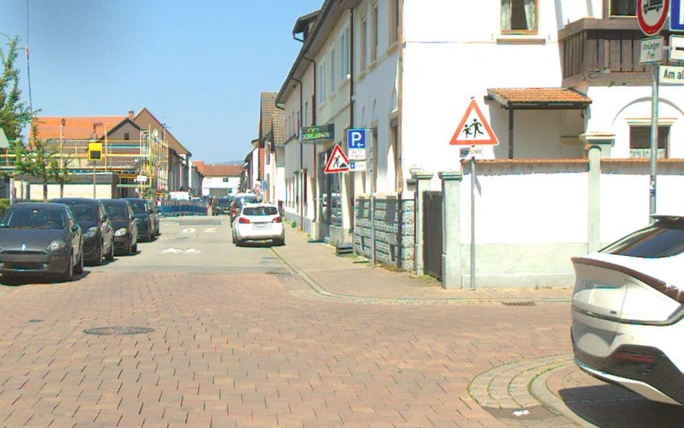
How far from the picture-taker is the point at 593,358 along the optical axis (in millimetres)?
8173

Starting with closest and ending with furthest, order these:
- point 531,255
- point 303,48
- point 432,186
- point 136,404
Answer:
point 136,404, point 531,255, point 432,186, point 303,48

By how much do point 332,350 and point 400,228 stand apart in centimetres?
1181

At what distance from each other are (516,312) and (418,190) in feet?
22.9

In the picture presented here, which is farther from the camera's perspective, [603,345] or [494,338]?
[494,338]

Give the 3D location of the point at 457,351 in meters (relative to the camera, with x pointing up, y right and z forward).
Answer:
(-1.32, 1.15, 11.40)

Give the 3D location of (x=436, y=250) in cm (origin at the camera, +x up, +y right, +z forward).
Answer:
(-65, 173, 2086)

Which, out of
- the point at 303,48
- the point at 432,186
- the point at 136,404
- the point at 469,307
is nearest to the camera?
the point at 136,404

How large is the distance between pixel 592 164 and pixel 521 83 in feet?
14.9

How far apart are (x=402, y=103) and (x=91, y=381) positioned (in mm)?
14557

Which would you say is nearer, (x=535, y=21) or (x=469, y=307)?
(x=469, y=307)

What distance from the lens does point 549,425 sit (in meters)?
8.25

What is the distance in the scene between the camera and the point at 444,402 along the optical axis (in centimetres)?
899

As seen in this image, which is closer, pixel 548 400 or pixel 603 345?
pixel 603 345

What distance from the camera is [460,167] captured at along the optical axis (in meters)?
23.1

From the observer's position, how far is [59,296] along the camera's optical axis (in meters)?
18.0

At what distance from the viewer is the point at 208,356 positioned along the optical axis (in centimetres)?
1083

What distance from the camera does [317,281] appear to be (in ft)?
70.3

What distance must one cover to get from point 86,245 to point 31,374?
15178 millimetres

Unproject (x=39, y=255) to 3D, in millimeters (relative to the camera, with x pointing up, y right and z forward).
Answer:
(-751, -5763, 21010)

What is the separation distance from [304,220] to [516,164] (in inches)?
1335

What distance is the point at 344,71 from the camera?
34218 mm

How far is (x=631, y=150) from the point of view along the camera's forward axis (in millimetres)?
21948
